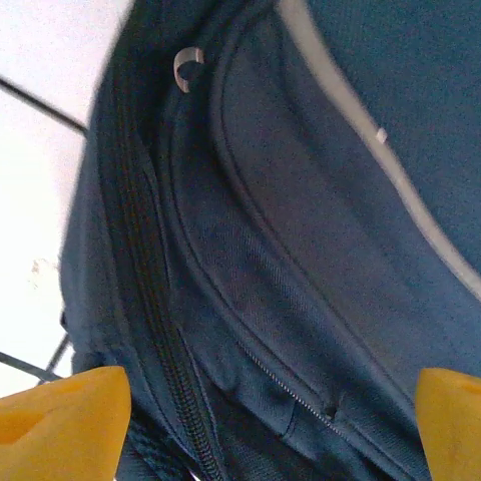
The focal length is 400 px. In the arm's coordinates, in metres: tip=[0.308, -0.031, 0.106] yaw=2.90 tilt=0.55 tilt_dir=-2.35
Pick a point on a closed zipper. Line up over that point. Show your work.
Closed zipper: pixel (147, 301)
Where the gripper would land: (221, 333)
Gap right in the image ~ -0.028 m
Gap up in the image ~ 0.016 m
Image right, in the arm's axes = (cos(yaw), sin(yaw)) = (cos(2.90), sin(2.90)) = (-0.971, 0.239)
Image up, in the arm's axes = (-sin(yaw), cos(yaw)) = (-0.239, -0.971)
Move = gap right * image right + gap up * image up = -0.028 * (-0.971, 0.239) + 0.016 * (-0.239, -0.971) = (0.023, -0.022) m
Goal = tip + move = (0.308, -0.031) + (0.023, -0.022) = (0.331, -0.053) m
Distance to move = sqrt(0.023**2 + (-0.022)**2) = 0.032 m
Lined up already (within 0.02 m)? 0.032 >= 0.02, so no
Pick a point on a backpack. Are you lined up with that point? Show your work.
Backpack: pixel (347, 200)
Where the gripper would land: (221, 333)
Gap right in the image ~ 0.056 m
Gap up in the image ~ 0.053 m
Image right, in the arm's axes = (cos(yaw), sin(yaw)) = (cos(2.90), sin(2.90)) = (-0.971, 0.239)
Image up, in the arm's axes = (-sin(yaw), cos(yaw)) = (-0.239, -0.971)
Move = gap right * image right + gap up * image up = 0.056 * (-0.971, 0.239) + 0.053 * (-0.239, -0.971) = (-0.067, -0.038) m
Goal = tip + move = (0.308, -0.031) + (-0.067, -0.038) = (0.241, -0.069) m
Distance to move = sqrt((-0.067)**2 + (-0.038)**2) = 0.077 m
Lined up (within 0.02 m)? 0.077 >= 0.02, so no
